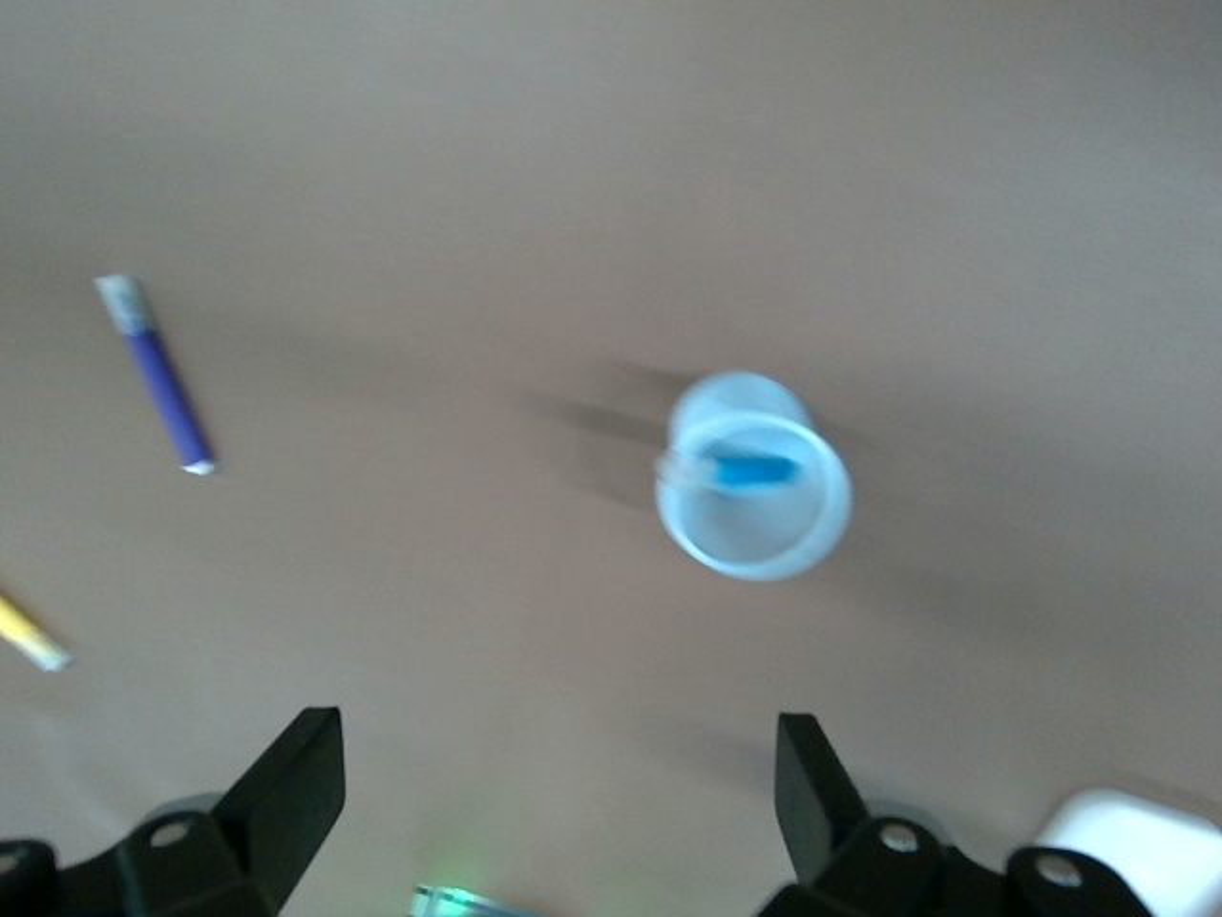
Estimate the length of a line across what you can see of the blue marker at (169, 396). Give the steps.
True span ≈ 13.5 cm
Opposite edges: (112, 275), (206, 473)
Apparent span = √((206 - 112)² + (473 - 275)²) = 219 px
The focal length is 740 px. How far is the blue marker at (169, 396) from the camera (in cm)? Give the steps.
Distance = focal length · true span / apparent span = 740 · 13.5 / 219 = 45.6 cm
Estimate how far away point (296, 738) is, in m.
0.13
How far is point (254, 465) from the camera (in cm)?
49.9
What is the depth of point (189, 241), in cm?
44.6
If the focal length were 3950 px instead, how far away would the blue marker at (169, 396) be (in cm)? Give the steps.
Distance = focal length · true span / apparent span = 3950 · 13.5 / 219 = 243.5 cm
